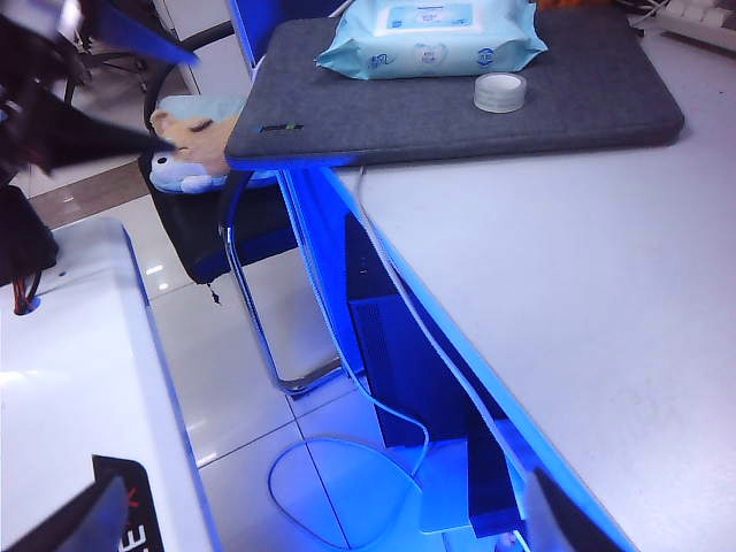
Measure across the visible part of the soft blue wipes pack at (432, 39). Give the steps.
True size ≈ 21.5 cm
Edges: (334, 39), (539, 39)
Apparent size = 539 - 334 = 205 px
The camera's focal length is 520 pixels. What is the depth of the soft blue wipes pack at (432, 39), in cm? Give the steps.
Depth = focal length * true size / apparent size = 520 * 21.5 / 205 = 54.5 cm
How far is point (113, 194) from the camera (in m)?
2.061
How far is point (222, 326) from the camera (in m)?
1.461
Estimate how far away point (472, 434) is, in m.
1.013
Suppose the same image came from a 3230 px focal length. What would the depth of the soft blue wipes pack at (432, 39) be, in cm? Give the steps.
Depth = focal length * true size / apparent size = 3230 * 21.5 / 205 = 338.8 cm
